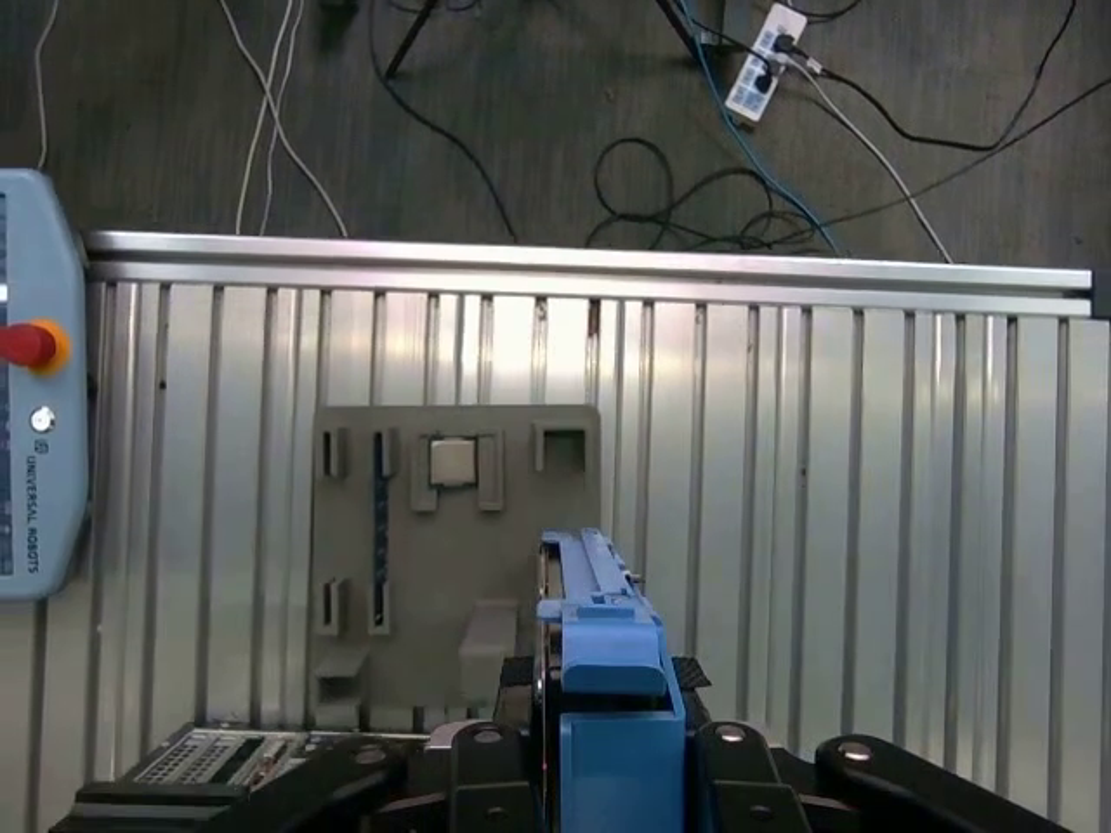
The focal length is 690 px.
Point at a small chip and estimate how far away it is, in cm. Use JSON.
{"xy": [453, 462], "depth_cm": 49.2}
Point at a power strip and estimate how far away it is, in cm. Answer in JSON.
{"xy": [764, 39], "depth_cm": 134.4}
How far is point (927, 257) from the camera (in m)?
1.38
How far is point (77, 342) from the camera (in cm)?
46.9
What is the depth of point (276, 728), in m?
0.50
